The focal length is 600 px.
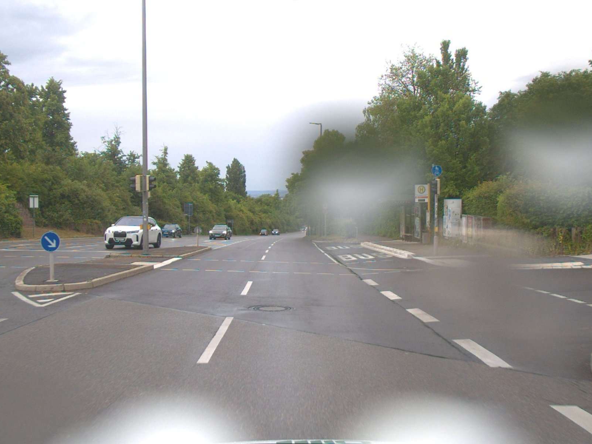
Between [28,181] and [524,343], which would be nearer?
[524,343]

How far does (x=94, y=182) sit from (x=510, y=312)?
52.7 m

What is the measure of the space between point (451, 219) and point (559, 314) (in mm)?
21280

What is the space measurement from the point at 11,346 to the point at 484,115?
37.7 m

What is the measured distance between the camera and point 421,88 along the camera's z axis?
36.4 metres

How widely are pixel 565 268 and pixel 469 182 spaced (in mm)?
16519

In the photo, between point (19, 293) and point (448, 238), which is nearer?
point (19, 293)

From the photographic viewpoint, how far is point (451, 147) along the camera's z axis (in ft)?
107

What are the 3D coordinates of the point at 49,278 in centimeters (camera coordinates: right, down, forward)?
(-546, 120, 1322)

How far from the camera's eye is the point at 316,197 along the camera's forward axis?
57.5 metres

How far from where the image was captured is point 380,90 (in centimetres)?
4171

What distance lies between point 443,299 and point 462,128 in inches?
832

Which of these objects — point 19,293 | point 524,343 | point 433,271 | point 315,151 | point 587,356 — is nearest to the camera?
point 587,356

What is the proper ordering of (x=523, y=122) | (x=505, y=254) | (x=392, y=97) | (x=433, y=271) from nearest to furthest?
(x=433, y=271), (x=505, y=254), (x=523, y=122), (x=392, y=97)

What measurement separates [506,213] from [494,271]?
6.95m

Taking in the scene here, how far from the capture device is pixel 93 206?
171 ft

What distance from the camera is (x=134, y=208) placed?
61.7 metres

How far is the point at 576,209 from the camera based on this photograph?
19870 millimetres

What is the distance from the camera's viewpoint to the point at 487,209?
26877 millimetres

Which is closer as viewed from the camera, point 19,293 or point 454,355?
point 454,355

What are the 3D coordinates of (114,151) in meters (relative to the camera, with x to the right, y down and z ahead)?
(-20.55, -7.65, 67.59)

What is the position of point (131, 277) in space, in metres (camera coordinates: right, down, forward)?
(-4.40, 1.41, 15.95)

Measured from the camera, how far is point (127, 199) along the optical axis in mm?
60827
